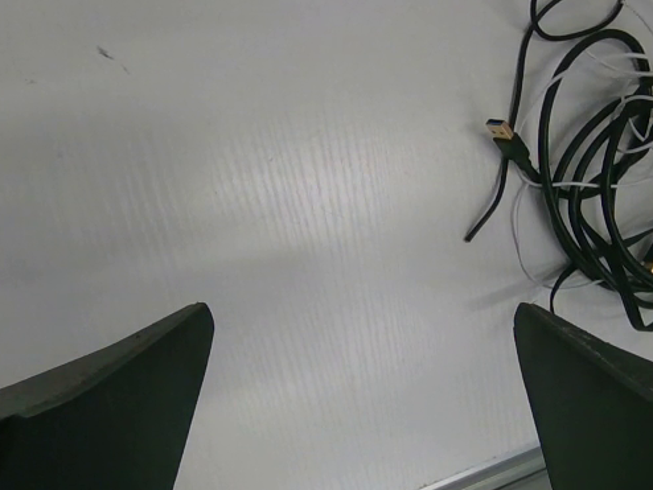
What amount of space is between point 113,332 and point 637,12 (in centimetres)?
36.4

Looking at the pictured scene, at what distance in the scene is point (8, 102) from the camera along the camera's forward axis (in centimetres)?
23.6

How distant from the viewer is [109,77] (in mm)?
245

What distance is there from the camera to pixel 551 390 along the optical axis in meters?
0.117

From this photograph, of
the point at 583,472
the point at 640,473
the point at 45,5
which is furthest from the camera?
the point at 45,5

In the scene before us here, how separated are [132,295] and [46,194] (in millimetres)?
59

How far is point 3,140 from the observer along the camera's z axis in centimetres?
23.7

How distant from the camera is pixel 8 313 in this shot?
0.244 metres

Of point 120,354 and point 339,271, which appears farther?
point 339,271

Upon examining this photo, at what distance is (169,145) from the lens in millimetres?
254

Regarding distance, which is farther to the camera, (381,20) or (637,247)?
(637,247)

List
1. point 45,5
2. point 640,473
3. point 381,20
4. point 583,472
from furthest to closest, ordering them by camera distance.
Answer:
point 381,20 → point 45,5 → point 583,472 → point 640,473

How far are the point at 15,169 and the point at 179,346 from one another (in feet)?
0.529

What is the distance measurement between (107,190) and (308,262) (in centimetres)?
10.2

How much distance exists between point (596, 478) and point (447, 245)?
0.693 feet

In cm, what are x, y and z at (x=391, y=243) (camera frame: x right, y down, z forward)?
(3.7, -0.1, 28.9)

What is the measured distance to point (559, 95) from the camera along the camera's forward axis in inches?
12.21

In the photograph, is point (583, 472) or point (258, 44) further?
point (258, 44)

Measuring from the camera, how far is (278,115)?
0.874ft

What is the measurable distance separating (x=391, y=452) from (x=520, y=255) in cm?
14.2

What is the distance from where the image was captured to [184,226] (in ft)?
0.851

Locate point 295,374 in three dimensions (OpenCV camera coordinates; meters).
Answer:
(-0.017, 0.070, 0.281)

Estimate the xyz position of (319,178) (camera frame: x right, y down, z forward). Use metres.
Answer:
(-0.003, -0.035, 0.275)
